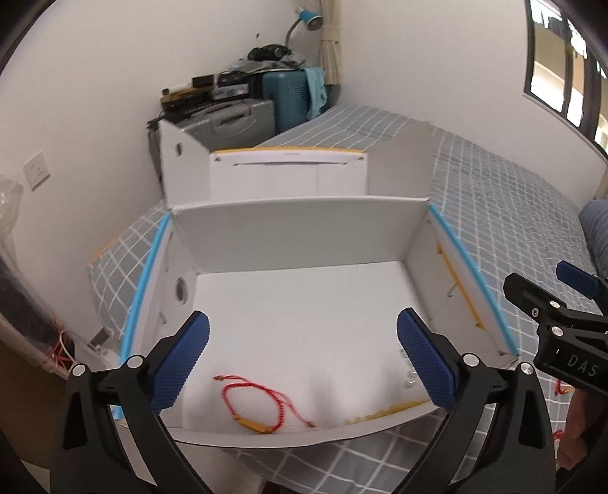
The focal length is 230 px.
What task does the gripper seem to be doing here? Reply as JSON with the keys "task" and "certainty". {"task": "picking up or placing small jewellery-like items in an open container", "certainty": "medium"}
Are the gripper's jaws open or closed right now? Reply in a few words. Open, jaws wide apart
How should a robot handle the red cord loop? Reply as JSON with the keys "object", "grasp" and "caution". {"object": "red cord loop", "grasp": "pinch the cord gently from above and lift slowly", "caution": "avoid pulling hard or snagging the loose ends"}
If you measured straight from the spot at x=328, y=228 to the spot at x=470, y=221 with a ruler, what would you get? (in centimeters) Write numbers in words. Forty-three centimetres.
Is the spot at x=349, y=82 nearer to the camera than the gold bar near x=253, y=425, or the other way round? The gold bar near x=253, y=425.
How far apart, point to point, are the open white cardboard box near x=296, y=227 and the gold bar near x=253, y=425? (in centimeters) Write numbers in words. Twenty-four centimetres.
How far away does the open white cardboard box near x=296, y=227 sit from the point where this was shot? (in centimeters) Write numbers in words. Twenty-nine centimetres.
